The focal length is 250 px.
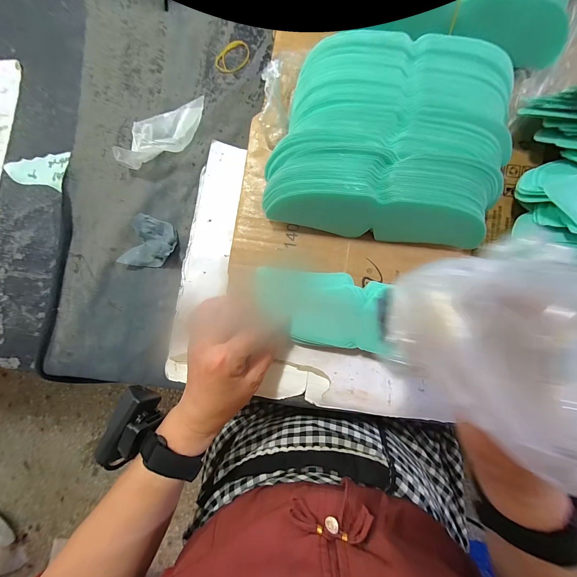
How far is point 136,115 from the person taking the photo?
1.073 ft

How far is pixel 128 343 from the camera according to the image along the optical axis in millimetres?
314

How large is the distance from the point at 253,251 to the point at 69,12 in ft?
1.341

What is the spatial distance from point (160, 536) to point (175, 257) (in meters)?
0.295

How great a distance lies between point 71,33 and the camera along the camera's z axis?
0.333 m

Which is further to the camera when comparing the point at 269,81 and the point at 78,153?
the point at 78,153

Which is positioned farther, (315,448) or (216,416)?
(315,448)

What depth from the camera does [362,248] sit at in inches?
11.95

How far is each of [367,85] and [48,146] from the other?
399mm

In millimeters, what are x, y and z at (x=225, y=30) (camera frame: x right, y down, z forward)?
(-81, -332, 322)

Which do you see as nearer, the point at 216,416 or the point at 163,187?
the point at 216,416

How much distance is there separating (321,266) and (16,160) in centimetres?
41.4

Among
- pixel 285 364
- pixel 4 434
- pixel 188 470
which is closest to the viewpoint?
pixel 188 470

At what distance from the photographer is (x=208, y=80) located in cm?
32.5

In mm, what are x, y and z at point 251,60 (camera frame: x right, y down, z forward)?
(-47, -295, 324)

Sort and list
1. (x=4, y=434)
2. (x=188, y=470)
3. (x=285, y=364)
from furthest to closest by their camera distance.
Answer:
(x=4, y=434)
(x=285, y=364)
(x=188, y=470)

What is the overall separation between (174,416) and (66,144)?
1.194 feet

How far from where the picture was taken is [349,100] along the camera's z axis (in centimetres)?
26.3

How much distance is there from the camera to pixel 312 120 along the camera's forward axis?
0.858ft

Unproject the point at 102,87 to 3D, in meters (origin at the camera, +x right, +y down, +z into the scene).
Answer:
(-0.243, -0.263, 0.327)

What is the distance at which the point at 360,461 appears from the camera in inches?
11.67

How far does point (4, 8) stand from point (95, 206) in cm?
30.8

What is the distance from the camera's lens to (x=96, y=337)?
1.014 feet
